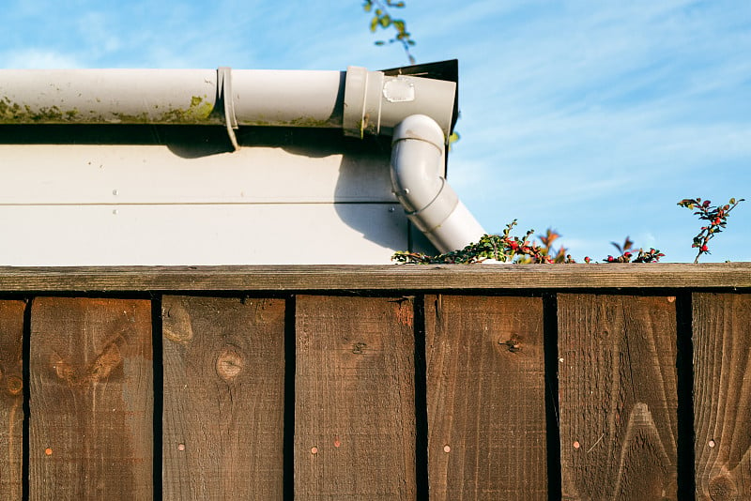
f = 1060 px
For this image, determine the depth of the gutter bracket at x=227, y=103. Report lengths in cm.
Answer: It's roughly 137.1 centimeters from the lens.
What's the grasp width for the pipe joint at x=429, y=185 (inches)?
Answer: 2.6 inches
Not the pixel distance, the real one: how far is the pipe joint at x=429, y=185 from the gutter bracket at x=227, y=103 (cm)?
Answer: Straight line: 28.2 centimeters.
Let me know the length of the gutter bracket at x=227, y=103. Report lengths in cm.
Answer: I'd put the gutter bracket at x=227, y=103 at 11.0 centimeters.
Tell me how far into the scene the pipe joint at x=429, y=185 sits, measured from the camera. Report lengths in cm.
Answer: The pipe joint at x=429, y=185 sits about 137.7 centimeters away.
